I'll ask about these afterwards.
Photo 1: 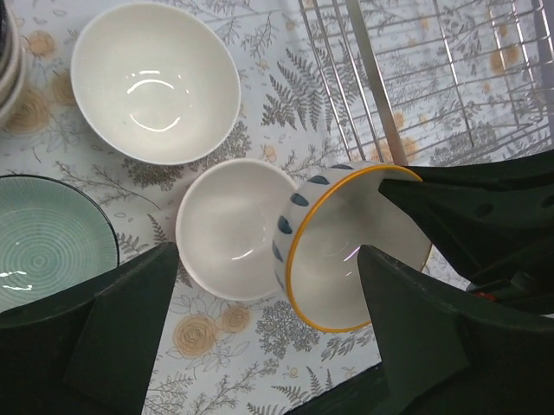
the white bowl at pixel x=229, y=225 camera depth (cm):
33
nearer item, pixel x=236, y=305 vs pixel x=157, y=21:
pixel x=157, y=21
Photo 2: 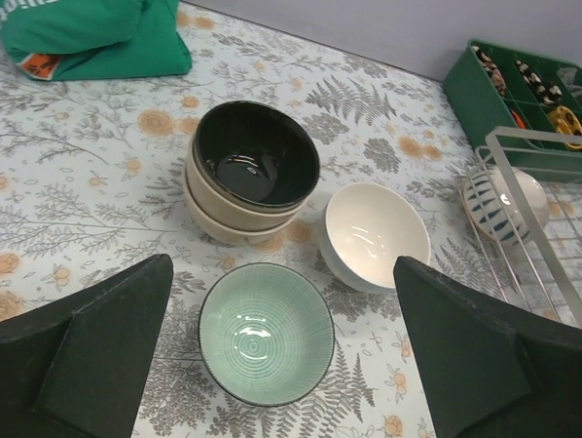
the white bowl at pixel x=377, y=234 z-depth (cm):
42
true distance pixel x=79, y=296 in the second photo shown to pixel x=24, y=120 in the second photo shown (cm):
37
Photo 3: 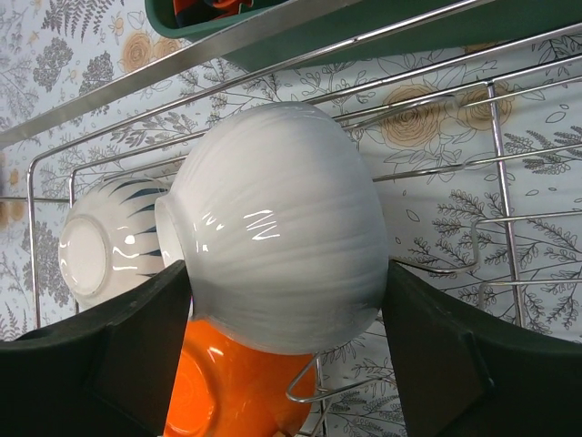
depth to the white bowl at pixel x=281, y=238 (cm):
12
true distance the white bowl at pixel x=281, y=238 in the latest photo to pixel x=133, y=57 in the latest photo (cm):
30
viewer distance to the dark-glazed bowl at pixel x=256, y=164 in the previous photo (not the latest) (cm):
37
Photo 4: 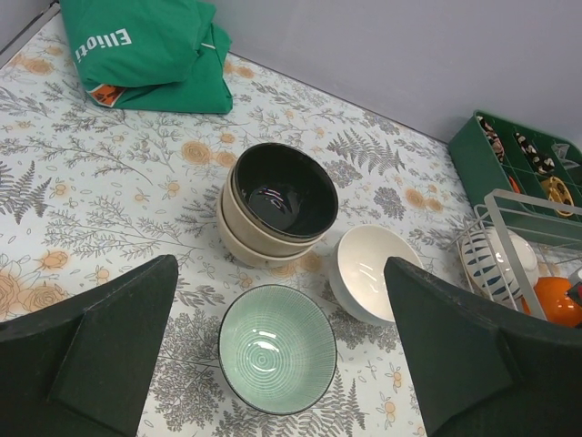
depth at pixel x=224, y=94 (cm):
51
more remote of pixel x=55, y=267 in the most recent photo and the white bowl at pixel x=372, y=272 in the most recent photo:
white bowl at pixel x=372, y=272 in the most recent photo
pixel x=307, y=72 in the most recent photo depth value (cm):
65
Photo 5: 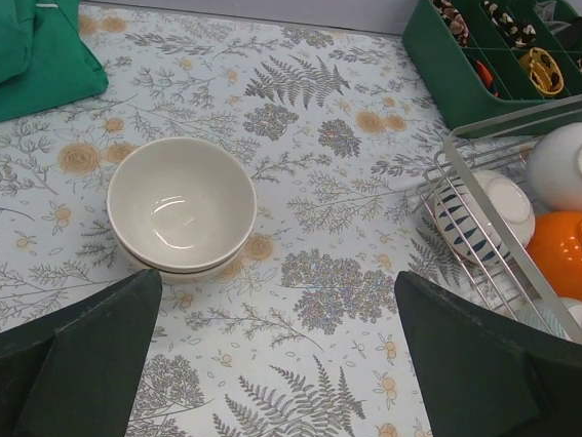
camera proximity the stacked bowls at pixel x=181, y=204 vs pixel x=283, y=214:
stacked bowls at pixel x=181, y=204
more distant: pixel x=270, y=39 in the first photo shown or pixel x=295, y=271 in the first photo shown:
pixel x=270, y=39 in the first photo shown
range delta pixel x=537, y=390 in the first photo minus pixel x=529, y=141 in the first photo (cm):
-48
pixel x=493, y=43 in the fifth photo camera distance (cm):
62
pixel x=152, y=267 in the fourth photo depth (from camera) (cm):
13
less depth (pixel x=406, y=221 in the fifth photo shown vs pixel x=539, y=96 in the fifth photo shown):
pixel x=406, y=221 in the fifth photo shown
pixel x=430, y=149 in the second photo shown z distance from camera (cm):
58
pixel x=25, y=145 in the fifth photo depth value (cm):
40
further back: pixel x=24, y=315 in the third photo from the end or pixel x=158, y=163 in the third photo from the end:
pixel x=24, y=315 in the third photo from the end
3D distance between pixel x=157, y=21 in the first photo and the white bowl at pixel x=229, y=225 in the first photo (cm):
18
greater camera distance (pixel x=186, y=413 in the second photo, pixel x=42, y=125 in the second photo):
pixel x=42, y=125 in the second photo
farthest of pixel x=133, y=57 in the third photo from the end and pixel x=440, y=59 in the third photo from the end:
pixel x=133, y=57 in the third photo from the end
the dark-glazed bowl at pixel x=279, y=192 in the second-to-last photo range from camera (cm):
39
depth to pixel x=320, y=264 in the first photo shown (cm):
24
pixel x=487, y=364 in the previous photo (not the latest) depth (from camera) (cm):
8
